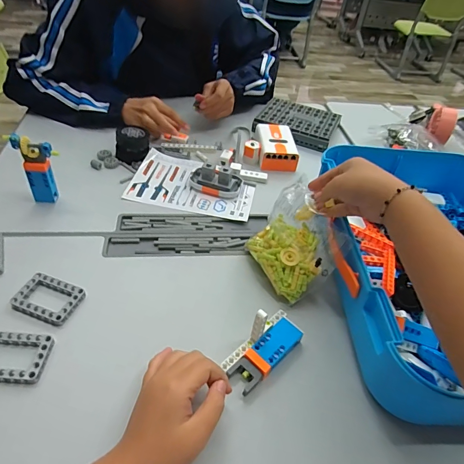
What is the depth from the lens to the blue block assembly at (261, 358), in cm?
39.3
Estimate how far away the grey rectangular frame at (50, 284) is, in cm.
43.8
